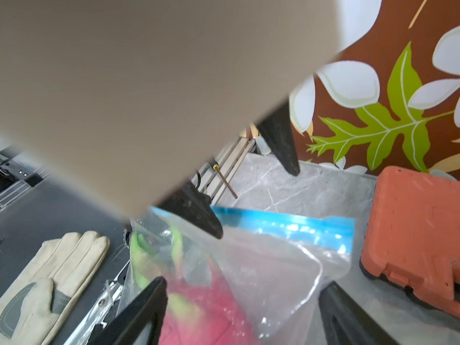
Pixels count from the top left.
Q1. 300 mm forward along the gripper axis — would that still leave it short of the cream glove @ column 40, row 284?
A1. no

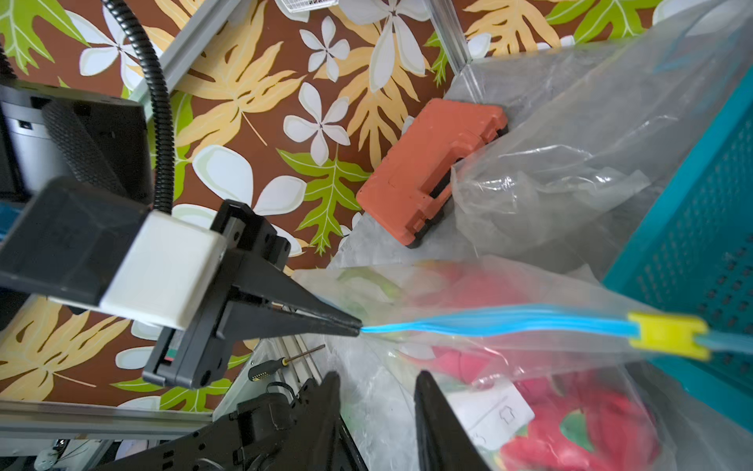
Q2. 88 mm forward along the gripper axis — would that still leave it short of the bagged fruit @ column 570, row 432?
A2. no

